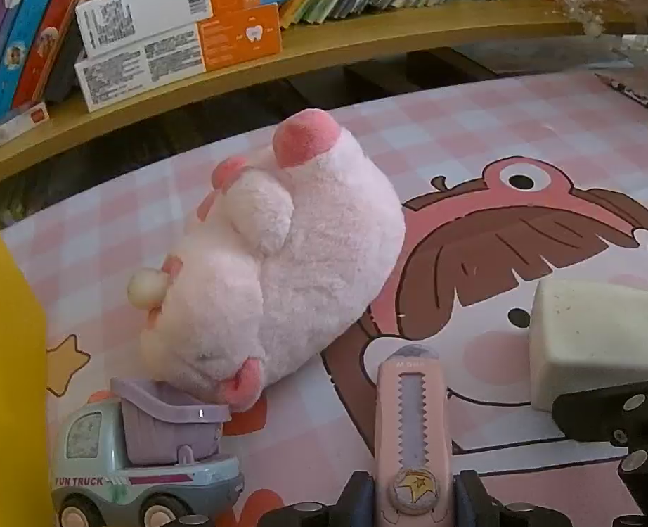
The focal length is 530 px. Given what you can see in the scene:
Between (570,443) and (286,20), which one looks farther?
(286,20)

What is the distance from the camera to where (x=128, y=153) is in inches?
17.89

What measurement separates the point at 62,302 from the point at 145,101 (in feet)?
0.51

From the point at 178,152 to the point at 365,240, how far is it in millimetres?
338

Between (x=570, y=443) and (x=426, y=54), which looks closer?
(x=570, y=443)

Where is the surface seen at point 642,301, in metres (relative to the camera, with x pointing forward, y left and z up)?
(0.163, -0.113, -0.010)

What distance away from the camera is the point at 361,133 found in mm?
338

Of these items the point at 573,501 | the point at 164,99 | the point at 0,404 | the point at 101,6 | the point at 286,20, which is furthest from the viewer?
the point at 286,20

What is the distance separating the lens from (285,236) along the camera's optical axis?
0.17 m

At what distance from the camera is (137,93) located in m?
0.35

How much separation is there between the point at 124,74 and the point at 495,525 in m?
0.35

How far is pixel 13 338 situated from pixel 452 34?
14.25 inches

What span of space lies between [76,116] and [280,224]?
266 millimetres

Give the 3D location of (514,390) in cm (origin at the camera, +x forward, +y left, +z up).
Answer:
(18.1, -7.0, -4.6)

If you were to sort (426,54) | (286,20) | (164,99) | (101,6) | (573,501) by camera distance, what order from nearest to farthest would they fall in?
1. (573,501)
2. (101,6)
3. (164,99)
4. (286,20)
5. (426,54)

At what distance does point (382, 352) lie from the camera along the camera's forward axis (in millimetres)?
203

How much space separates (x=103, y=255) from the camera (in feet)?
0.92

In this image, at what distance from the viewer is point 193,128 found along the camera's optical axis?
1.638ft

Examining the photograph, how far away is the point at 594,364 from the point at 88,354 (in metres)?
0.21

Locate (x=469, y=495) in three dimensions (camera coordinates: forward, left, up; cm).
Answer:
(11.2, -3.4, -5.5)

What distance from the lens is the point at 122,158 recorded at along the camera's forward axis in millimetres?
449

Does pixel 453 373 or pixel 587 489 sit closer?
pixel 587 489

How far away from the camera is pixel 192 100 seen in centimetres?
35.6
